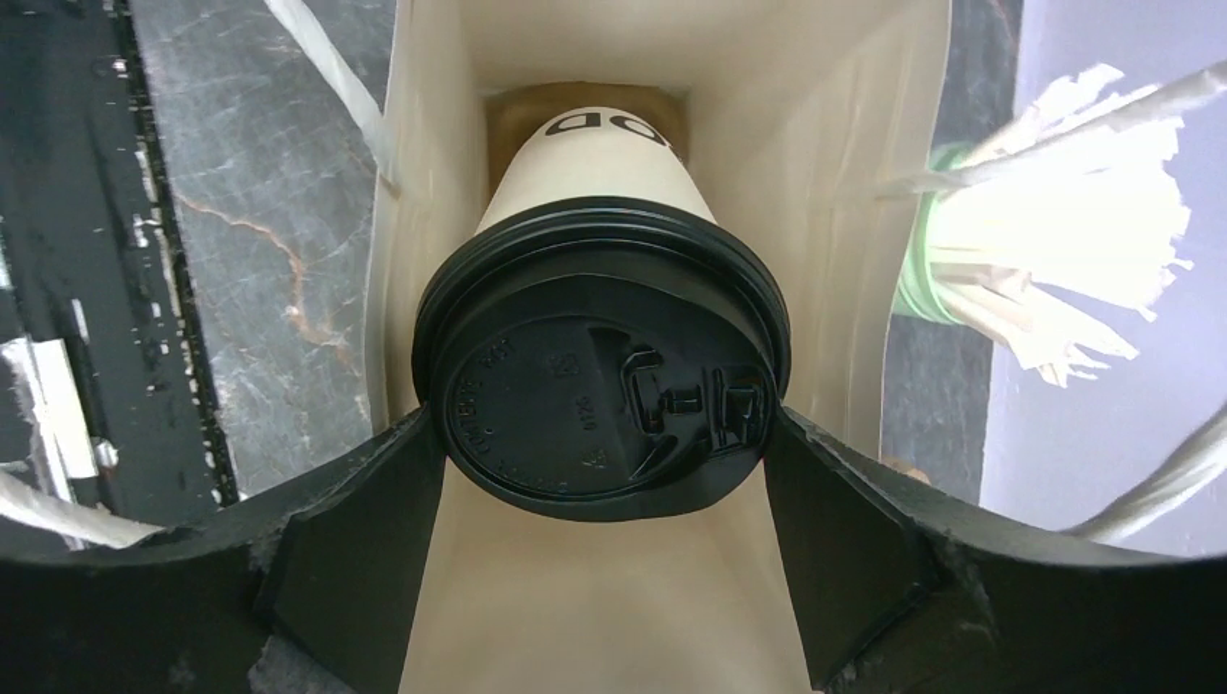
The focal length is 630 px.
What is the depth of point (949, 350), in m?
0.63
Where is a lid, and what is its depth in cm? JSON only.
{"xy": [602, 336], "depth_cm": 12.6}
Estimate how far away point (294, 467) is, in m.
0.35
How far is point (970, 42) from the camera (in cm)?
56.4
